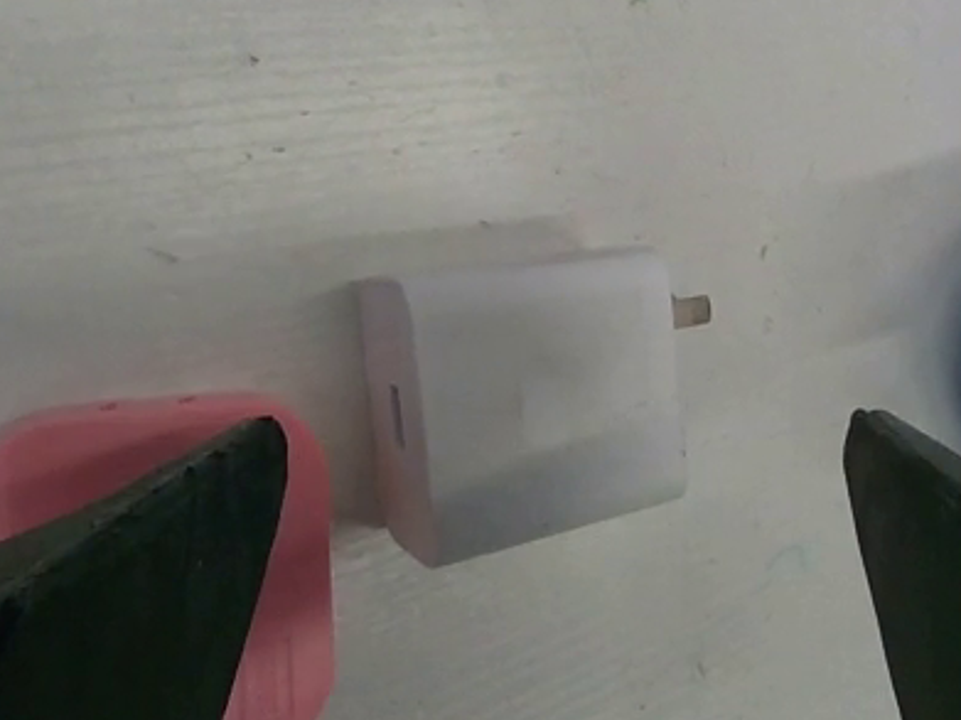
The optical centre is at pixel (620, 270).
1. How far and in which direction is the pink adapter from the gripper's fingertips? Give it as x, y, z in cm using camera axes x right, y down, z forward.
(-8.2, 0.6, 0.3)
